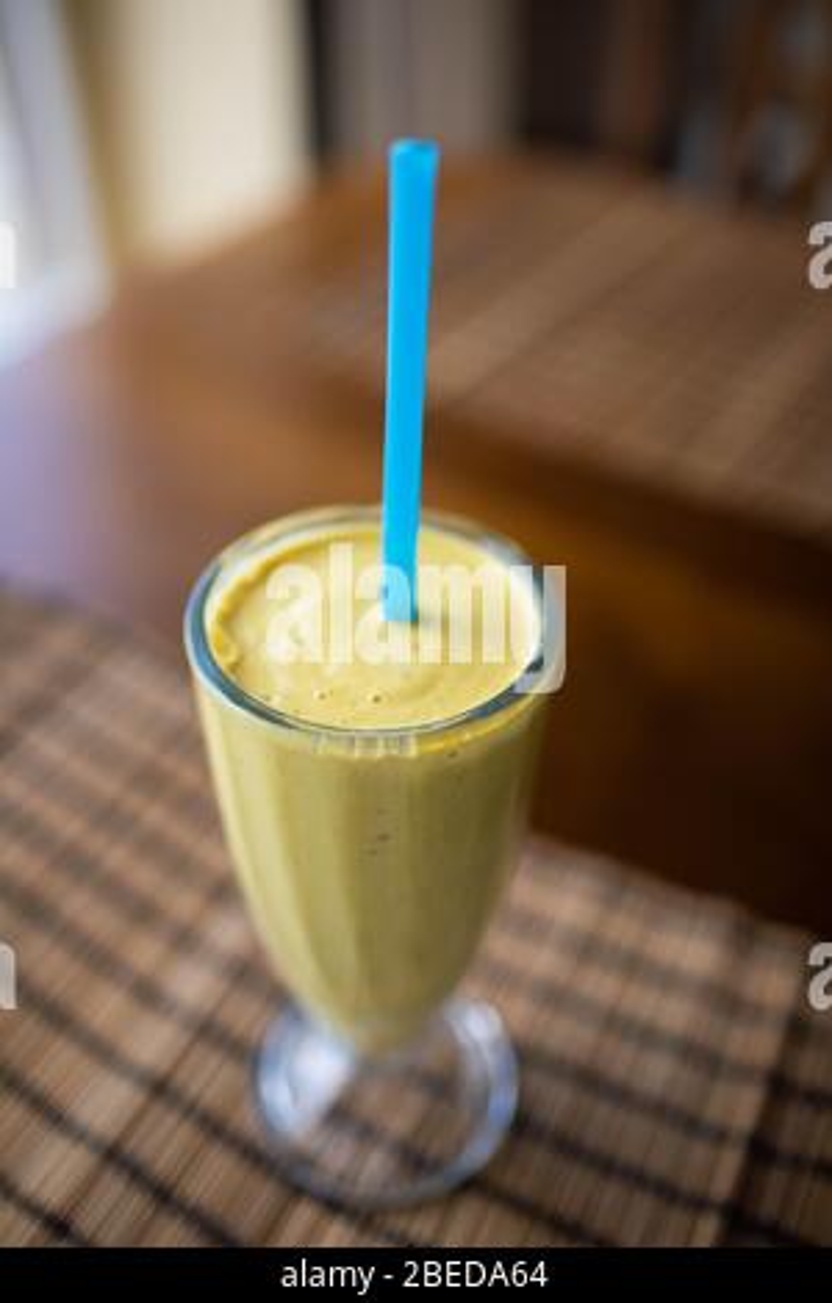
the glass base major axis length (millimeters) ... 70
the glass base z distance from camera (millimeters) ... 505
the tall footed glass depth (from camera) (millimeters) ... 443
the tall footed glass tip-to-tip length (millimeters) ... 177
